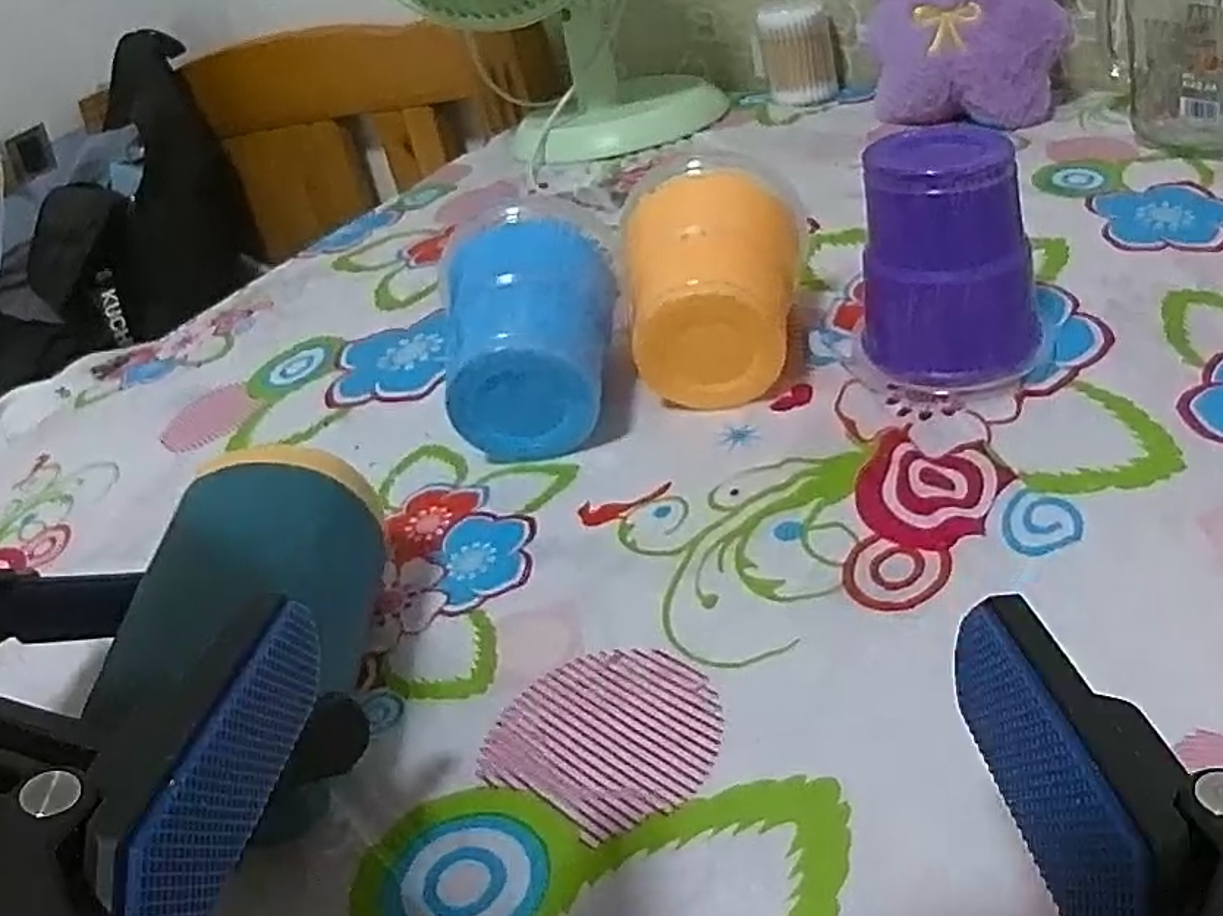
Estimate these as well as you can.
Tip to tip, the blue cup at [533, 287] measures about 0.097 meters.
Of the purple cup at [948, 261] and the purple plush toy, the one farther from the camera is the purple plush toy.
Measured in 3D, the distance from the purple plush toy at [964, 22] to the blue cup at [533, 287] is 0.366 meters.
